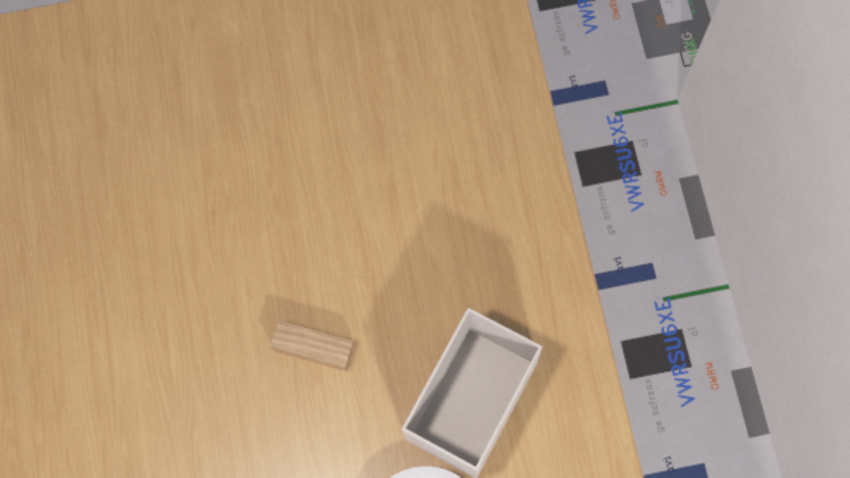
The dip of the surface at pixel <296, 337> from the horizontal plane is 0°.
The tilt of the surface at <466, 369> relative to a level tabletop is 0°.
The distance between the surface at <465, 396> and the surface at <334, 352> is 13.1 centimetres.
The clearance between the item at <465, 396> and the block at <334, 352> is 8.1 centimetres.
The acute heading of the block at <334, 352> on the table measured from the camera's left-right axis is 16°.
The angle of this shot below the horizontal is 74°.
